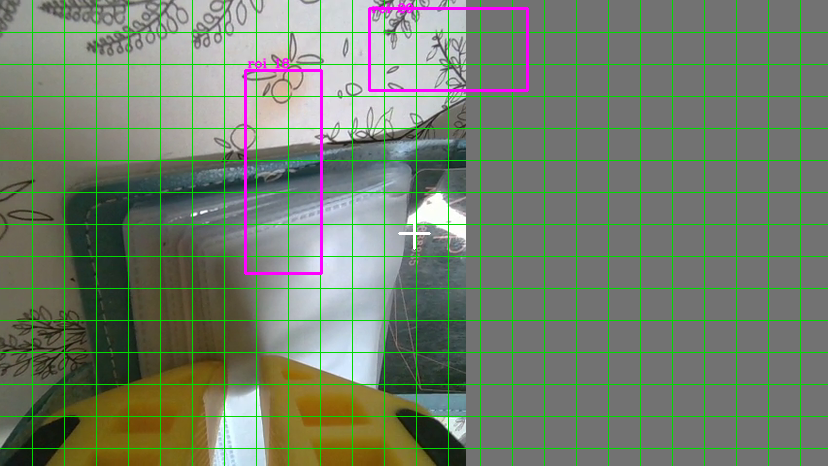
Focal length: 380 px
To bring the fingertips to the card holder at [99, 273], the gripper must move twenty-seven millimetres left, thirty-two millimetres up and six millimetres back.
